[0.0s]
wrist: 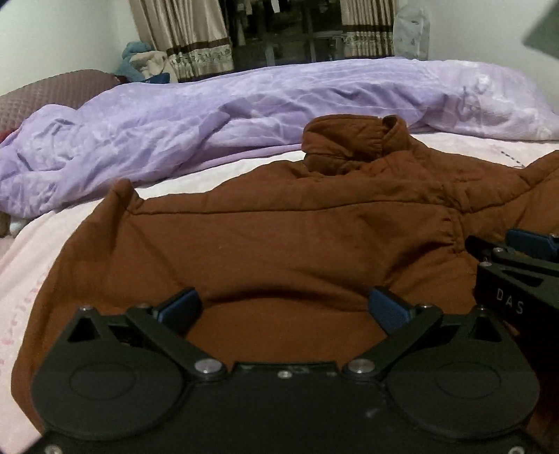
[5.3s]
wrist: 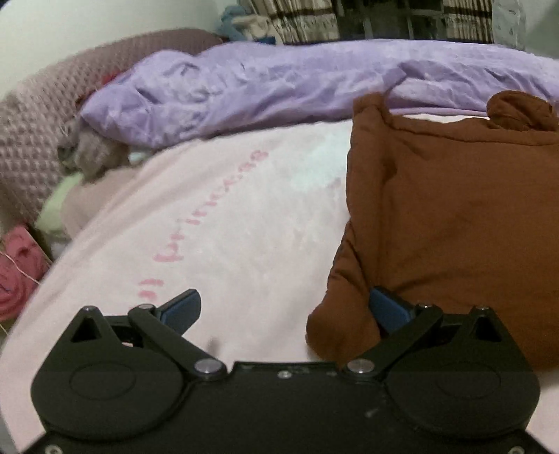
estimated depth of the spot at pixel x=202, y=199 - 12.3 inches
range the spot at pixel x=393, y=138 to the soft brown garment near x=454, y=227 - 4.1 inches
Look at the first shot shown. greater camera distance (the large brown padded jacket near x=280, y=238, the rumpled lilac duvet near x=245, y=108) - the rumpled lilac duvet
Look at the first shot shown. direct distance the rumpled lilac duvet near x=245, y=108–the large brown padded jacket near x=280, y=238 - 12.8 inches
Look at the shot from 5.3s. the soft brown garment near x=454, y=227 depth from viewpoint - 5.4 inches
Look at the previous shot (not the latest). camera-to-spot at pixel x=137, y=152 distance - 14.9 inches
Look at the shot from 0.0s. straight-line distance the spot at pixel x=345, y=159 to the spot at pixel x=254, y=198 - 4.2 inches
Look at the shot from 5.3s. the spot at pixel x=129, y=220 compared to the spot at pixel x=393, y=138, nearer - the spot at pixel x=393, y=138
